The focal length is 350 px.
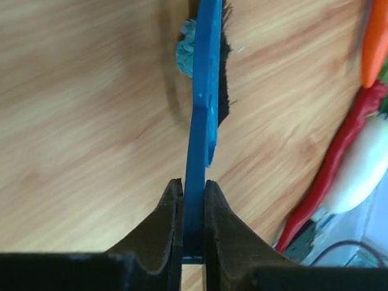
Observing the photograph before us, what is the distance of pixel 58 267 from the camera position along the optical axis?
3.3 centimetres

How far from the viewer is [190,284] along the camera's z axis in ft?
0.330

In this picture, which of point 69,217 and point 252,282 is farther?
point 69,217

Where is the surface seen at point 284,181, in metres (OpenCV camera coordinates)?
(0.098, 0.040, 0.380)

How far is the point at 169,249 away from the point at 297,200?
0.371m

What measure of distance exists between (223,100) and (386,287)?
202mm

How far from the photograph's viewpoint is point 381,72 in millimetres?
398

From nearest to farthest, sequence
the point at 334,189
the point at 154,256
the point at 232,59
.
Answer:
the point at 154,256, the point at 232,59, the point at 334,189

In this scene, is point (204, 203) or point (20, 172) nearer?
point (204, 203)

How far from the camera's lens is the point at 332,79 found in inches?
13.81

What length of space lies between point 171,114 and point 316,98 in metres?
0.182

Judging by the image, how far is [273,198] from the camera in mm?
377

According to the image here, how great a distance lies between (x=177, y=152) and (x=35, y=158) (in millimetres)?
97

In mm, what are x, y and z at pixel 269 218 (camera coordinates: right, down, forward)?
(84, 81, 391)

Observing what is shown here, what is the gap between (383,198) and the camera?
637 mm

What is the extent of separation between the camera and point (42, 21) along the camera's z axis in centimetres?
15.3

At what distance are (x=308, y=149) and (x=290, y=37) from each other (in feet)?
0.492

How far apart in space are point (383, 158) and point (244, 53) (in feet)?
0.839

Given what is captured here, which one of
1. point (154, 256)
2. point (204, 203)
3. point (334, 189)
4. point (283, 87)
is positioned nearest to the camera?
point (154, 256)

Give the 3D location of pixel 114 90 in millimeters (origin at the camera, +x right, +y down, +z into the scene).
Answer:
(-44, -30, 191)

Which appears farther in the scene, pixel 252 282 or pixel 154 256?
pixel 154 256

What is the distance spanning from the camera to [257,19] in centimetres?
24.1

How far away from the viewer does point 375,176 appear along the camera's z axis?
0.408 meters
